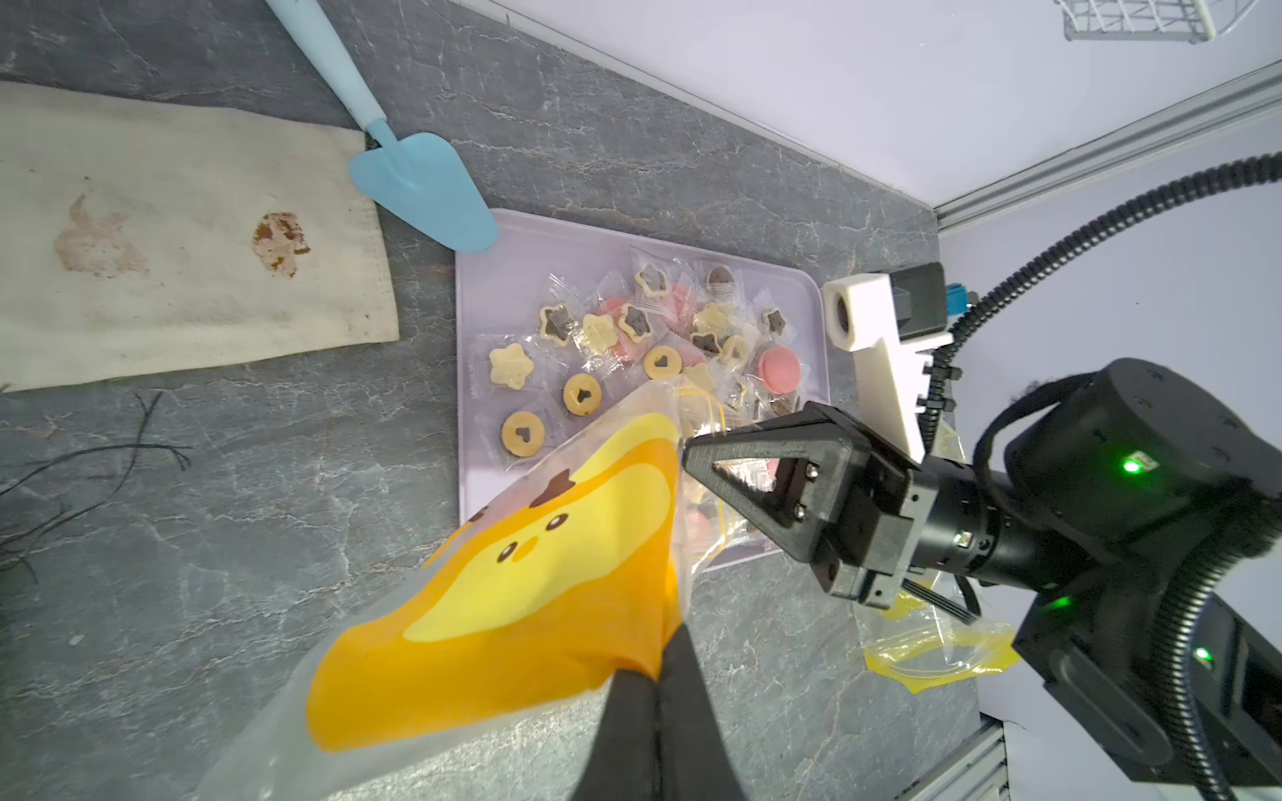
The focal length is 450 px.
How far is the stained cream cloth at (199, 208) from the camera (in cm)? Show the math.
Actual span ≈ 13.5 cm
Endpoints: (199, 107), (199, 368)
Span in the image = 368 − 107 = 261 px
Depth = focal length × actual span ÷ span in the image = 450 × 13.5 ÷ 261 = 23.3 cm
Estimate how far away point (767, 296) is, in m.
0.469
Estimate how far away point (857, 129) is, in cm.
52.9
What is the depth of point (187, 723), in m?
0.230
